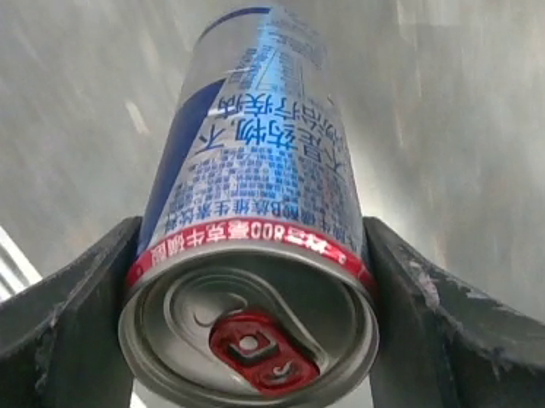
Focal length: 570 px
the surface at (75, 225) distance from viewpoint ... 47 cm
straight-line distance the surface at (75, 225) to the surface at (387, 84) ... 27 cm
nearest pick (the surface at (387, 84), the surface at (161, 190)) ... the surface at (161, 190)
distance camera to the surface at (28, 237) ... 48 cm
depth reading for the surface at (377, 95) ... 42 cm
